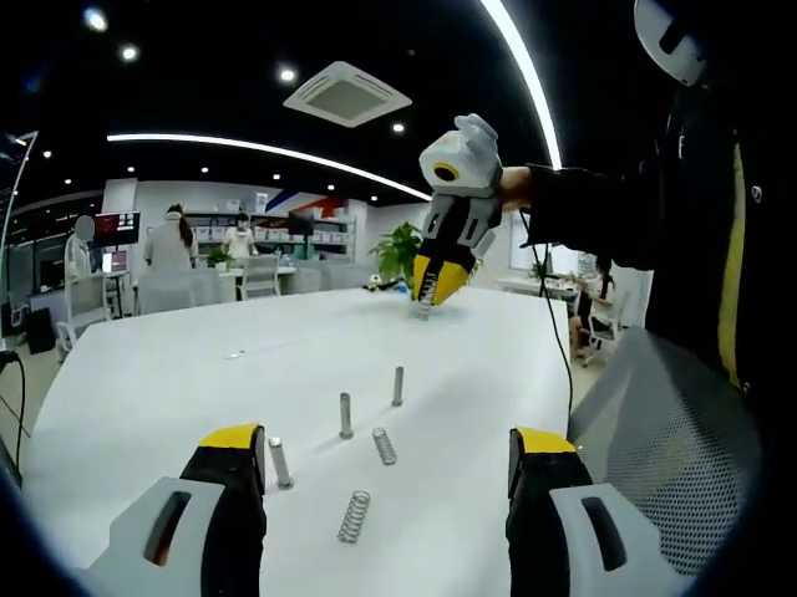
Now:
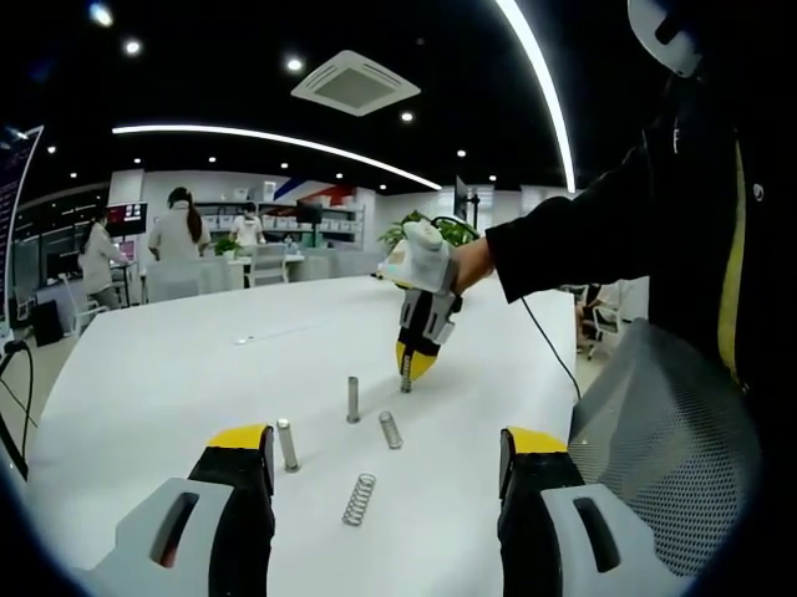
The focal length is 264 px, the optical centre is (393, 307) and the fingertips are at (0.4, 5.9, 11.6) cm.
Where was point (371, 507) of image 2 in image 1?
[367, 524]
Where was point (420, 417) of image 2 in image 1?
[414, 432]
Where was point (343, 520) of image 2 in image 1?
[338, 537]
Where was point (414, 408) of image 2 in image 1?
[407, 423]
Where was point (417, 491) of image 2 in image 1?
[413, 508]
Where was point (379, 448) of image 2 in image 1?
[373, 464]
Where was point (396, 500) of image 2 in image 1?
[392, 517]
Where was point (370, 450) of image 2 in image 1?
[364, 467]
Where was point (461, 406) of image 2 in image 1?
[456, 418]
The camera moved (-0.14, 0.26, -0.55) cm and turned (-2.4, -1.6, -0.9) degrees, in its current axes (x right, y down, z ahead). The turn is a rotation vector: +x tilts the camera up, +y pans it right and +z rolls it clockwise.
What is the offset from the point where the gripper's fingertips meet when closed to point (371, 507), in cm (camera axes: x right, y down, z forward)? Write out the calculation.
Same point in image 1: (367, 524)
Lens distortion: too large to triangulate
Estimated depth ≈ 17.4 cm
Right of the camera ≈ -1.8 cm
Down from the camera ≈ 16.8 cm
Offset = (right, down, depth) − fingertips = (-1.8, 16.8, 17.4) − (0.4, 5.9, 11.6) = (-2.2, 10.9, 5.8) cm
Would closing now pinch that exact spot? no
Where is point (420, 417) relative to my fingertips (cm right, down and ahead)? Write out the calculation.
Same point in image 1: (414, 432)
Lens distortion: small
With the camera's turn undone = (414, 432) rotated by (2.4, 1.6, 0.9) degrees = (419, 419)
Disparity in y = 419 − 417 = 2 px, too small to triangulate
Estimated depth ≈ 30.9 cm
Right of the camera ≈ 3.4 cm
Down from the camera ≈ 13.8 cm
Offset = (right, down, depth) − fingertips = (3.4, 13.8, 30.9) − (0.4, 5.9, 11.6) = (3.0, 7.9, 19.3) cm
Would closing now pinch that exact spot? no
